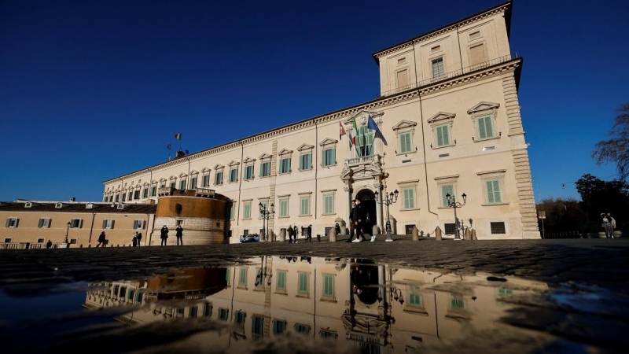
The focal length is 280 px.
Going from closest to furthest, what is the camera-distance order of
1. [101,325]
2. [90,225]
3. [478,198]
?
[101,325]
[478,198]
[90,225]

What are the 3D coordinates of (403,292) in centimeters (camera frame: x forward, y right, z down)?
(193, 62, 80)

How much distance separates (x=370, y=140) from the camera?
76.4 feet

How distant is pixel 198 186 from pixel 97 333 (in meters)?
37.5

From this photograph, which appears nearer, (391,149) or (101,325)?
(101,325)

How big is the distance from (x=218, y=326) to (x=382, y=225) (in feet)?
67.9

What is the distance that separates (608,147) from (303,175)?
22.5 m

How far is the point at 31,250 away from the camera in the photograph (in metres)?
8.42

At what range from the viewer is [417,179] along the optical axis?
20266 mm

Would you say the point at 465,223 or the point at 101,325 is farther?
the point at 465,223

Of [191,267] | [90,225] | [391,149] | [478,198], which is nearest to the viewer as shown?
[191,267]

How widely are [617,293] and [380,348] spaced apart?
2051 millimetres

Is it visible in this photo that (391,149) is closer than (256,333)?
No

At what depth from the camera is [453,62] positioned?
21625 millimetres

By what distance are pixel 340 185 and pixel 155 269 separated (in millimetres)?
20942

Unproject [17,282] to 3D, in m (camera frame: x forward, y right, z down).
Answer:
(2.28, -2.42, 0.86)

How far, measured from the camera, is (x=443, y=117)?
20094mm

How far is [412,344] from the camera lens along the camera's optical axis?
1.03 metres

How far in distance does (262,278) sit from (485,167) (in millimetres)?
19142

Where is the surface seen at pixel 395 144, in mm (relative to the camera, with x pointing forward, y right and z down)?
(22078, 6444, -2584)

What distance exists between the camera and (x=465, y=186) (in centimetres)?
1844

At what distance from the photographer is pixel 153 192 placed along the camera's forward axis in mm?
42812

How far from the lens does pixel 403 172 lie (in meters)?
21.1
